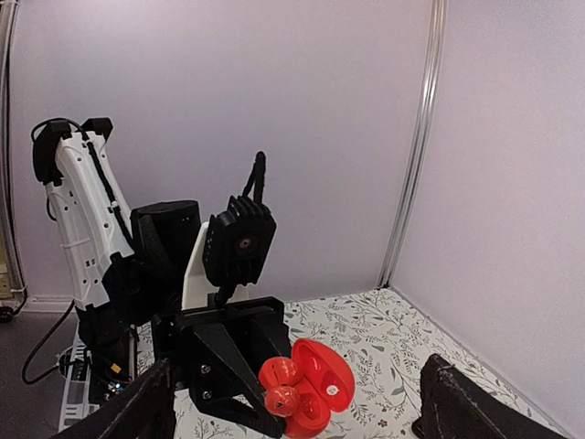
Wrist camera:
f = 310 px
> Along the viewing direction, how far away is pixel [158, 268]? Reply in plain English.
It's roughly 0.241 m from the lens.
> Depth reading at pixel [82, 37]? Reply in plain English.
Roughly 0.436 m.
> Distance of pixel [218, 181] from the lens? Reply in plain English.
I'd say 0.660 m.
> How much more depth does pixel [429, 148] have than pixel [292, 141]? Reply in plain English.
Roughly 0.114 m.
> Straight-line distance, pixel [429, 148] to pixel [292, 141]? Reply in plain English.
Looks like 0.400 m.
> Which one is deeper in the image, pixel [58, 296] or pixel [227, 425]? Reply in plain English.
Pixel [58, 296] is deeper.
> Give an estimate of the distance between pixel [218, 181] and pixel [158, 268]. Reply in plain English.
Around 0.438 m, point to point.
